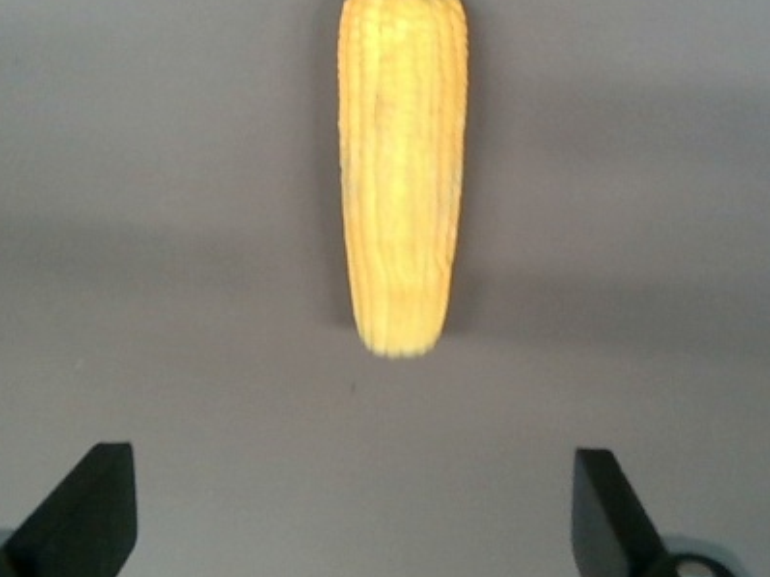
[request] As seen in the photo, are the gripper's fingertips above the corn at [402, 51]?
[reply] nope
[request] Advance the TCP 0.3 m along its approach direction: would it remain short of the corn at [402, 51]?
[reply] nope
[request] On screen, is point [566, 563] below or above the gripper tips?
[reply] below
